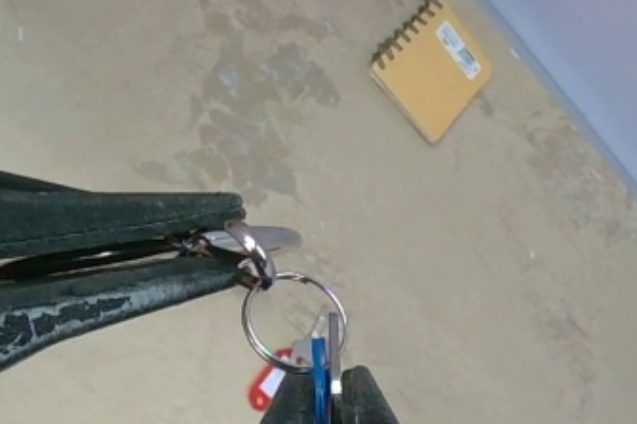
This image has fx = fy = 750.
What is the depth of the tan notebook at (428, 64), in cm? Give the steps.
True size ≈ 8.4 cm
Opposite edges: (396, 32), (467, 103)
Apparent size = √((467 - 396)² + (103 - 32)²) = 100 px
Depth = focal length × true size / apparent size = 750 × 8.4 / 100 = 63.0 cm
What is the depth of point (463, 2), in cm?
65.5
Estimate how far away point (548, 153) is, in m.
0.681
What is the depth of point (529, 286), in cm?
64.8
